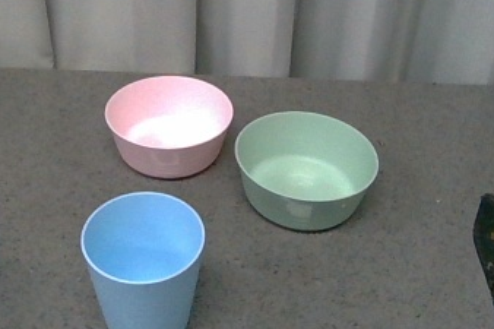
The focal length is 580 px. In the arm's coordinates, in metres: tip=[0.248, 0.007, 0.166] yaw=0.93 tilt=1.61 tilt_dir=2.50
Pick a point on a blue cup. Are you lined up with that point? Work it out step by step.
Blue cup: pixel (143, 239)
Spot straight below the gripper: below the image
Gap right in the image ~ -0.039 m
Gap up in the image ~ 0.233 m
Image right, in the arm's axes = (cos(yaw), sin(yaw)) = (cos(0.93), sin(0.93)) = (0.598, 0.802)
Image up, in the arm's axes = (-sin(yaw), cos(yaw)) = (-0.802, 0.598)
Move = gap right * image right + gap up * image up = -0.039 * (0.598, 0.802) + 0.233 * (-0.802, 0.598) = (-0.210, 0.108) m
Target = tip + move = (0.248, 0.007) + (-0.210, 0.108) = (0.038, 0.115) m
Length of the move = sqrt((-0.210)**2 + 0.108**2) = 0.236 m
Lined up (within 0.02 m)? 0.236 >= 0.02, so no
